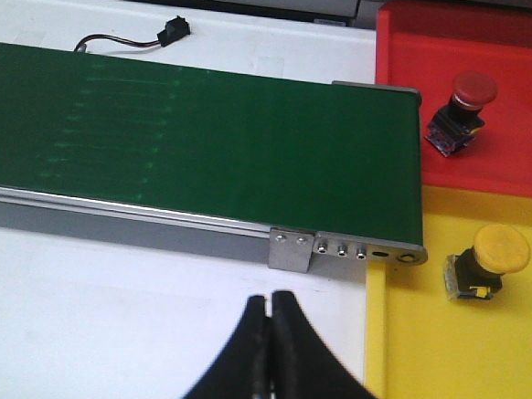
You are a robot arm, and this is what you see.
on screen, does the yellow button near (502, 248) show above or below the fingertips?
above

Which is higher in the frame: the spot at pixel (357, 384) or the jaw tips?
the jaw tips

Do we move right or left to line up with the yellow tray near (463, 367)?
right

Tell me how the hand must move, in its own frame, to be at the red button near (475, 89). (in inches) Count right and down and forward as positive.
+7.0, -1.2, +11.6

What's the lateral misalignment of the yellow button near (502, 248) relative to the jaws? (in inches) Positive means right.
+6.3

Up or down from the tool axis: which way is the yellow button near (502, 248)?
down

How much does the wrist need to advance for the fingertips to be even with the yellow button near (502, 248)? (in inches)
7.1

